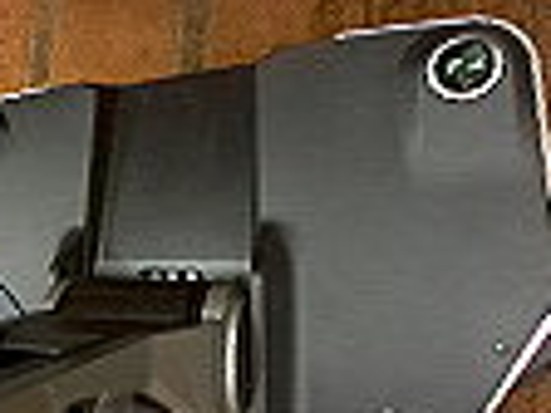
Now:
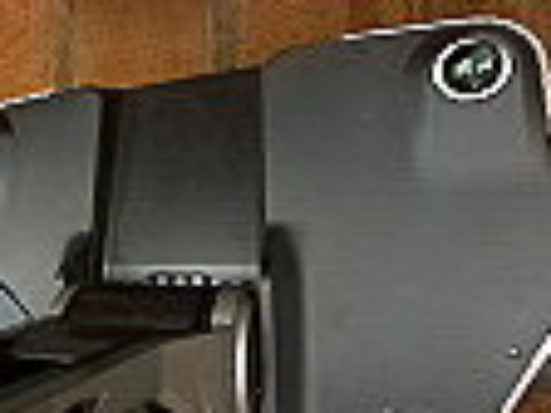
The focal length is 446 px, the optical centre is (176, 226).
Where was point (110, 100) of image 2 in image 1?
[105, 96]
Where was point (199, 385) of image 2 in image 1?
[190, 379]
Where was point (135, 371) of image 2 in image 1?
[126, 363]
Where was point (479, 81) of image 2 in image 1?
[469, 80]
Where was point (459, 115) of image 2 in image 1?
[450, 114]
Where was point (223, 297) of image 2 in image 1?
[214, 293]
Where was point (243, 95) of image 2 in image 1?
[237, 91]
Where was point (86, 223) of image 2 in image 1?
[80, 218]
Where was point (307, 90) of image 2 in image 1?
[301, 88]
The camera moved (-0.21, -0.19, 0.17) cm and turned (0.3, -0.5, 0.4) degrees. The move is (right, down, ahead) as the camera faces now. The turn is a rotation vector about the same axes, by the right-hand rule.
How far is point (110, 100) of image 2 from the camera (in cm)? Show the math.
Same point in image 1: (105, 96)
Lens distortion: small
Without the rotation = (105, 96) rotated by (-0.3, 0.5, -0.4) degrees = (108, 99)
Shift in x = 108 - 110 = -2 px, too small to triangulate
Depth by eye ~ 52.5 cm
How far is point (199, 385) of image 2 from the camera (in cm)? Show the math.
Same point in image 1: (190, 379)
Lens distortion: small
Without the rotation = (190, 379) rotated by (-0.3, 0.5, -0.4) degrees = (195, 382)
Shift in x = 195 - 199 = -4 px, too small to triangulate
Depth by eye ~ 28.9 cm
